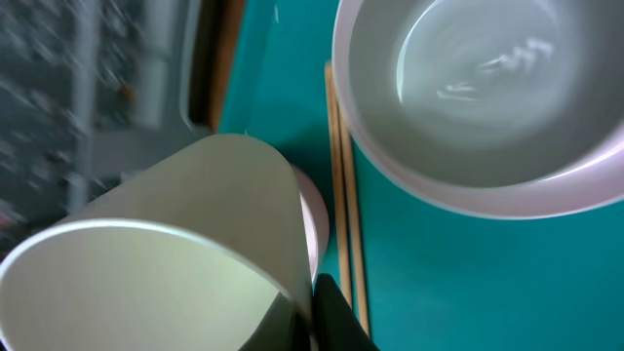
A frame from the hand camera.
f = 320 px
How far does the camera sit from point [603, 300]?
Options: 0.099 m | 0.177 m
0.177 m
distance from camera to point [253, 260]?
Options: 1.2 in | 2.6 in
2.6 in
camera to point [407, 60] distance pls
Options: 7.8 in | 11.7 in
7.8 in
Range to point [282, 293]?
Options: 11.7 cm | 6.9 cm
6.9 cm
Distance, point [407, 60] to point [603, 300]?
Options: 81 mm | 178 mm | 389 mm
178 mm
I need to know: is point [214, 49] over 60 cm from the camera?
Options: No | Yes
No
